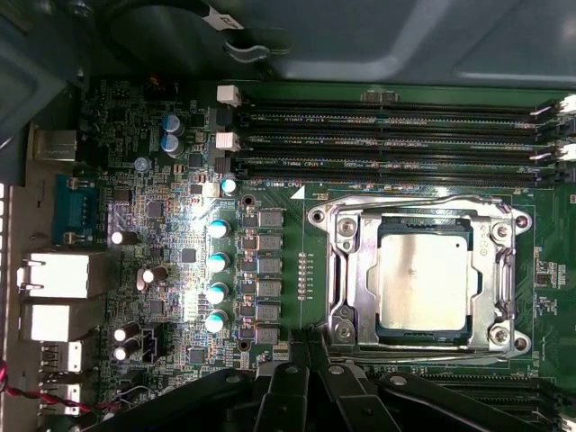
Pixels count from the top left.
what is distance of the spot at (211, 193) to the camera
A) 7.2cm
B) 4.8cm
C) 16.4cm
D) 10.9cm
C) 16.4cm

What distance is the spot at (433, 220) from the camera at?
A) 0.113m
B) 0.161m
B) 0.161m

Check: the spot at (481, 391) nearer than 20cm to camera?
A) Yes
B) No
A) Yes

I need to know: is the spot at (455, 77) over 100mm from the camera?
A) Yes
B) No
A) Yes

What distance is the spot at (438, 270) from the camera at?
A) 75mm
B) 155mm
B) 155mm

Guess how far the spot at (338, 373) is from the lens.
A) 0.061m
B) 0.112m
B) 0.112m

